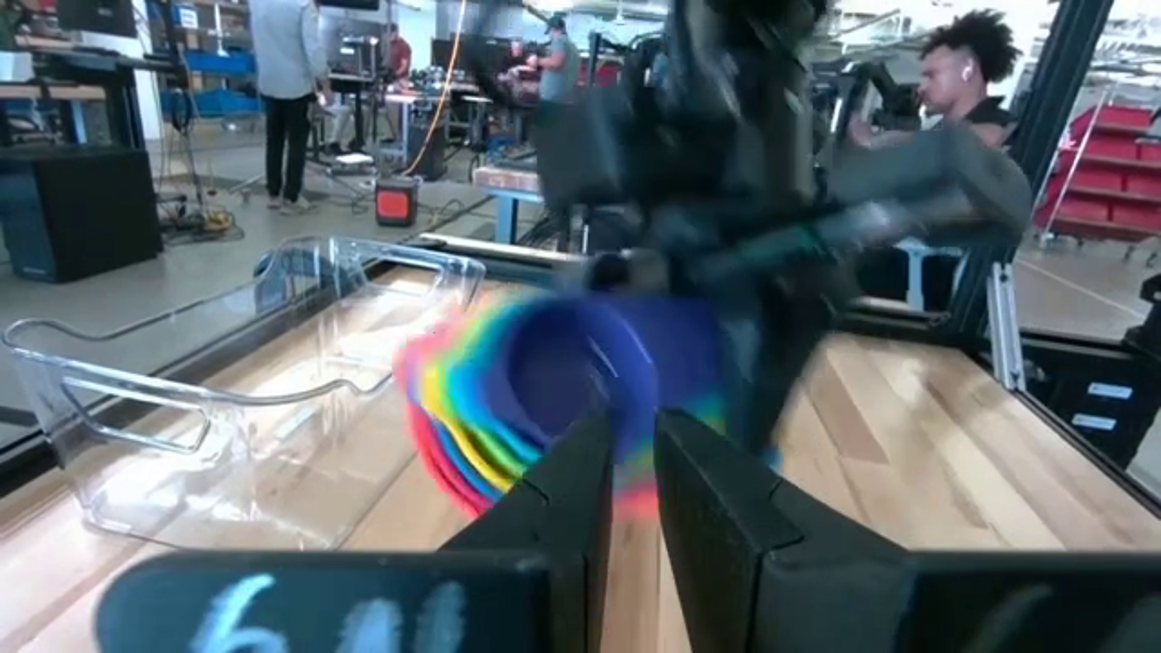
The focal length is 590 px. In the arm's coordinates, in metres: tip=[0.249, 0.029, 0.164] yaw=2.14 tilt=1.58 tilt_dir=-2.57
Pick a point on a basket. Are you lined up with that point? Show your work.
Basket: at (263, 454)
Going straight down, the gripper lands: below the image
Offset right in the image ≈ -0.209 m
Offset up in the image ≈ 0.239 m
Image right, in the arm's axes = (cos(yaw), sin(yaw)) = (cos(2.14), sin(2.14)) = (-0.539, 0.842)
Image up, in the arm's axes = (-sin(yaw), cos(yaw)) = (-0.842, -0.539)
Move = offset right × image right + offset up × image up = -0.209 × (-0.539, 0.842) + 0.239 × (-0.842, -0.539) = (-0.089, -0.305) m
Target = tip + move = (0.249, 0.029) + (-0.089, -0.305) = (0.160, -0.276) m
Distance to move = √((-0.089)² + (-0.305)²) = 0.318 m
Lined up (within 0.02 m)? 0.318 ≥ 0.02, so no
